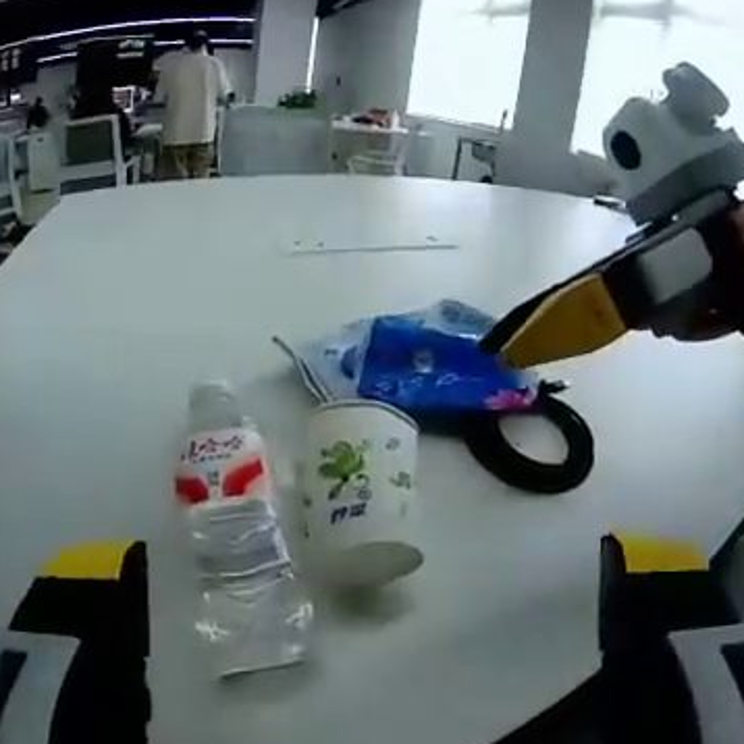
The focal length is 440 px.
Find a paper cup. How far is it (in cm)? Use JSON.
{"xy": [356, 470], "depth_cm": 20.2}
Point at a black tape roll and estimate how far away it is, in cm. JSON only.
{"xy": [495, 454], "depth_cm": 28.8}
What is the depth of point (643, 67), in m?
1.937
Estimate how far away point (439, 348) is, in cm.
34.1
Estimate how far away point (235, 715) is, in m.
0.135
